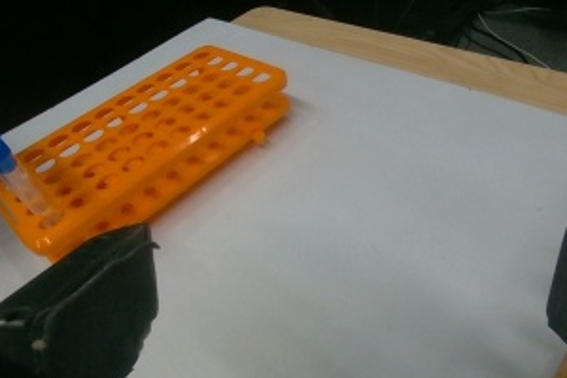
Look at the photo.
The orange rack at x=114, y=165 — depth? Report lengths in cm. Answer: 31.0 centimetres.
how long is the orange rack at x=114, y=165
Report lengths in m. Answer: 0.239 metres.
